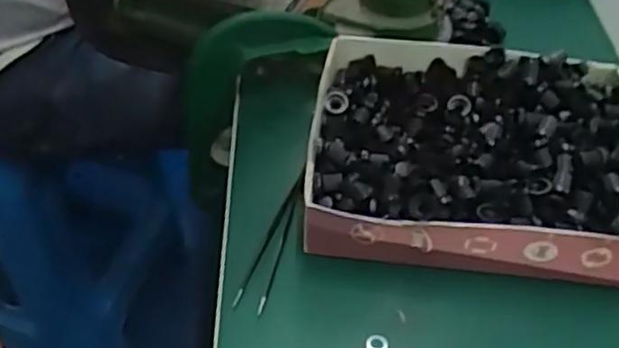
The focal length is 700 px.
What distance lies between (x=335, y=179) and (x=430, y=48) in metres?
0.133

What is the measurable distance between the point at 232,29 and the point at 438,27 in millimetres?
158

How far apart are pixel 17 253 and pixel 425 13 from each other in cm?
60.7

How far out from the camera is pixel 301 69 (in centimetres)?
50.8

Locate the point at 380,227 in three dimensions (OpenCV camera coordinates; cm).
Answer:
(3.9, 2.9, 38.6)

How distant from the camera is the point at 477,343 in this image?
1.225ft

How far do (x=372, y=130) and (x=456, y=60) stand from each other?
92 millimetres

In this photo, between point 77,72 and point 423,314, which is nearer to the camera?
point 423,314

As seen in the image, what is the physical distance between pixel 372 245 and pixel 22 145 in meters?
0.501

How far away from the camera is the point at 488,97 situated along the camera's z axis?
471 mm

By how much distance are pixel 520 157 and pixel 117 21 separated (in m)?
0.336

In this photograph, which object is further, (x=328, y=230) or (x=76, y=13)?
(x=76, y=13)

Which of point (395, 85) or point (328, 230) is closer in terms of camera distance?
point (328, 230)

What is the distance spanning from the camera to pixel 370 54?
49.3 centimetres

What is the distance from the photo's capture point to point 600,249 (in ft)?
1.231

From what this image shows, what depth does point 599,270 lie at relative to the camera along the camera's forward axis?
387mm

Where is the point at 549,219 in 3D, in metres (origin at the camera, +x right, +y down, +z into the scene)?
(0.130, 0.025, 0.380)

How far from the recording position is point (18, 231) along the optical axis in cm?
83.8

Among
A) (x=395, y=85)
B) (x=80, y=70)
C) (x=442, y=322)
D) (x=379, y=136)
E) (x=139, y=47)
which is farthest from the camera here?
(x=80, y=70)

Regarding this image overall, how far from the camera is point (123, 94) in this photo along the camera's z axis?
0.699 m

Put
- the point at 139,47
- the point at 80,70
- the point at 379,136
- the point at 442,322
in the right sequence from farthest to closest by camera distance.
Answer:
1. the point at 80,70
2. the point at 139,47
3. the point at 379,136
4. the point at 442,322

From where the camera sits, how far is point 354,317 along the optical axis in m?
0.384

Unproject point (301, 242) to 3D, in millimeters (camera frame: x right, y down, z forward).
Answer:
(-5, 41, 415)
